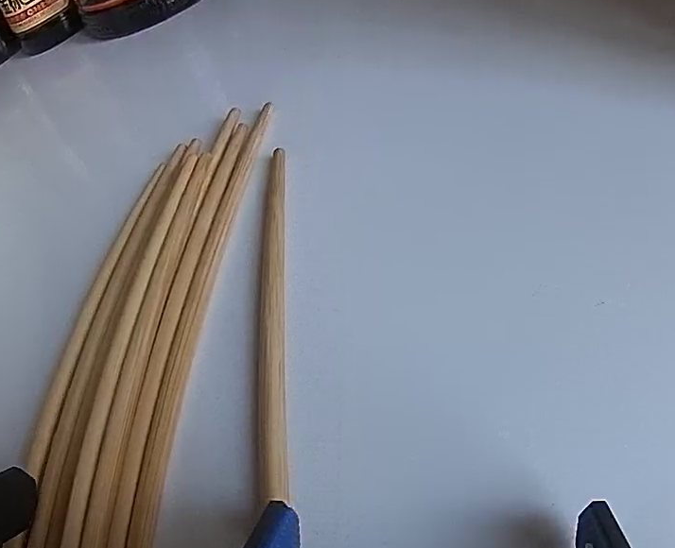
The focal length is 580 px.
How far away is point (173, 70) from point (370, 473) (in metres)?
0.229

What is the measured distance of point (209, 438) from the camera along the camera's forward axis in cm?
14.9

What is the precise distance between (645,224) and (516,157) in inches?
1.90

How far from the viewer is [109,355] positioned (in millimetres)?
167

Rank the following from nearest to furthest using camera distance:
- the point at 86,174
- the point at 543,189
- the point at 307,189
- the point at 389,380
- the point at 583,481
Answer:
the point at 583,481, the point at 389,380, the point at 543,189, the point at 307,189, the point at 86,174

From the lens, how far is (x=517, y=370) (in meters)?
0.139

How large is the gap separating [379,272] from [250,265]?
0.041 m

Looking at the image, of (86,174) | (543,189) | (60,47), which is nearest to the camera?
(543,189)

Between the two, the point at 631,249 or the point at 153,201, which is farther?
the point at 153,201

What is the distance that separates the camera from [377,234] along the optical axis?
17.7cm

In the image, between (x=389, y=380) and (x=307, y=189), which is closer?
(x=389, y=380)

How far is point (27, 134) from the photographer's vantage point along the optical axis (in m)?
0.286

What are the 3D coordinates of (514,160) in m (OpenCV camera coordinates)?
(0.057, -0.039, 0.184)

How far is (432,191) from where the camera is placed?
7.20 inches

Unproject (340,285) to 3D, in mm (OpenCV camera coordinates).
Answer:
(1, 3, 168)

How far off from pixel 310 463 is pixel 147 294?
0.075 metres

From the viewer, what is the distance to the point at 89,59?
32.3 cm

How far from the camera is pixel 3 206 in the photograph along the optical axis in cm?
24.9

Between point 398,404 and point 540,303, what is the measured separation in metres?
0.047

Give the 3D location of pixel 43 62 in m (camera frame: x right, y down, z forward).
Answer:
(-0.205, -0.152, 0.348)

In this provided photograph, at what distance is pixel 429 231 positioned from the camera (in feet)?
0.568

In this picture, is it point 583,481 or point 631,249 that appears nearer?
point 583,481

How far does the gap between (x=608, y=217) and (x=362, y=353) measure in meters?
0.085
